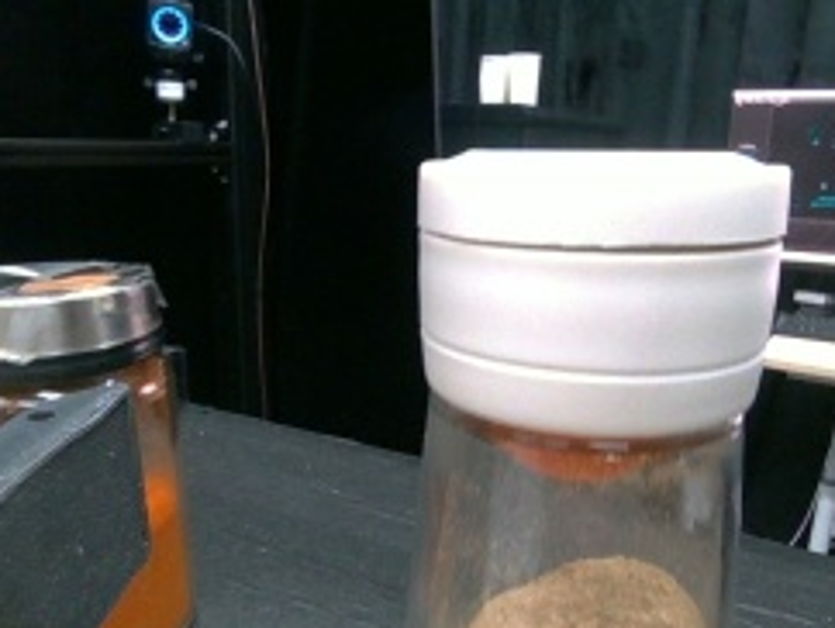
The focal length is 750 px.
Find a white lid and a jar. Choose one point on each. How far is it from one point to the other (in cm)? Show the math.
White lid: at (502, 194), depth ≈ 9.2 cm
Jar: at (598, 253), depth ≈ 8.9 cm
Gap across the image ≈ 1.4 cm
Depth gap = 9.2 - 8.9 = 0.3 cm
Straight-line distance = sqrt(gap across the image^2 + depth gap^2) = sqrt(1.4^2 + 0.3^2) = 1.4 cm
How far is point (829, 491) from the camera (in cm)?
148.1
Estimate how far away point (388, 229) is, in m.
1.238
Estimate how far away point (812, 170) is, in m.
1.448
